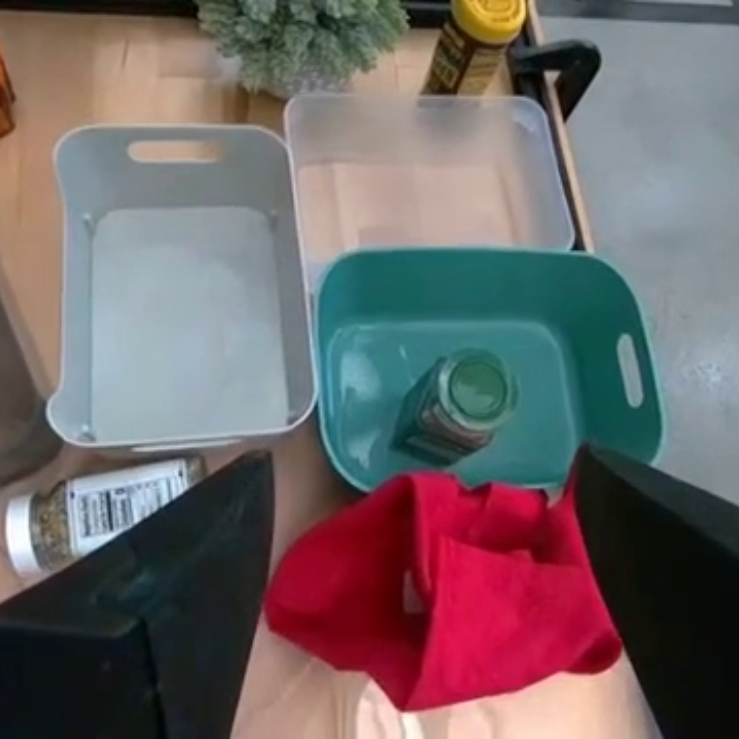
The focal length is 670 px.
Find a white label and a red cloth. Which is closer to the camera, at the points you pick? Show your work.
White label: pixel (115, 499), depth ≈ 36.4 cm
Red cloth: pixel (434, 588), depth ≈ 32.6 cm
Compare the depths: 32.6 < 36.4
Closer: red cloth
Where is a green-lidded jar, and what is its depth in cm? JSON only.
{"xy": [462, 401], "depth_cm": 34.1}
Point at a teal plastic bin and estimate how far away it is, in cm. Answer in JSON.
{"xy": [415, 304], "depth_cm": 45.6}
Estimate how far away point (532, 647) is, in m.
0.32
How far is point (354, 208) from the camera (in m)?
0.50
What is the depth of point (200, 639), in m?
0.07
